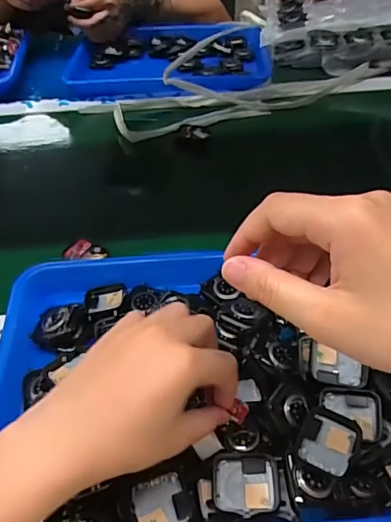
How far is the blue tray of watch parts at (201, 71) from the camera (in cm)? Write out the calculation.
Edges: (66, 66), (269, 55)
Physical size ~ 34.5 cm
Apparent size = sqrt((269 - 66)**2 + (66 - 55)**2) = 203 px
Focal length ~ 480 px
Depth = focal length * physical size / apparent size = 480 * 34.5 / 203 = 81.6 cm
